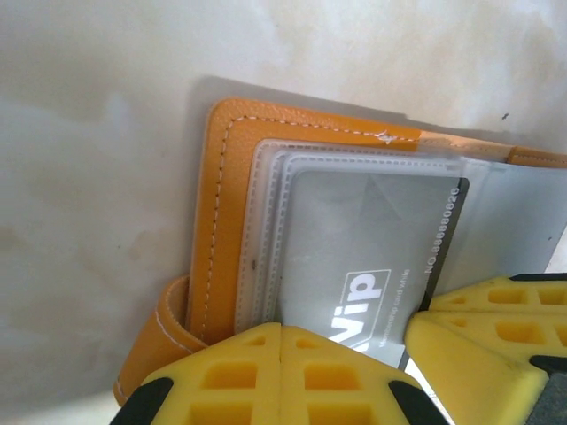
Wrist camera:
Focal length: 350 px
- Pick the farther one: pixel column 145, row 92 or the grey card at column 372, row 257.
= grey card at column 372, row 257
- Report the depth value at pixel column 431, row 58. Measure in millimeters. Digits only.
= 93
- ok so the holder at column 226, row 204 and pixel column 498, row 204, which one is further away from the camera in this shot
= pixel column 498, row 204
- Could you work out the distance between the grey card at column 372, row 257 and the holder at column 226, row 204, in millimeters? Digits only.
= 46
- From this vantage point, how far off is pixel column 440, row 180, in millimeters? Digits only.
= 101
